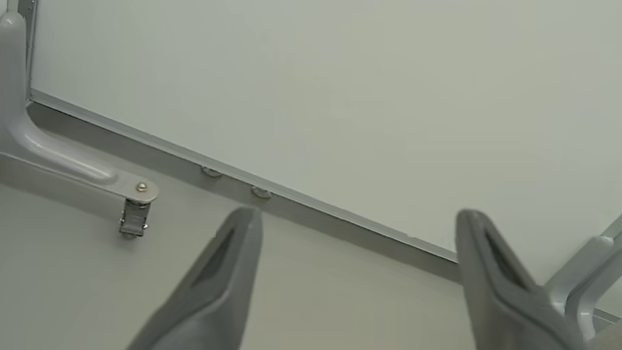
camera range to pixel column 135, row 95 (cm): 73.4
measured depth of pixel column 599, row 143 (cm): 72.2
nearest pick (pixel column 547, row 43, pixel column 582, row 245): pixel column 547, row 43
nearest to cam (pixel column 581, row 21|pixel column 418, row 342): pixel column 581, row 21
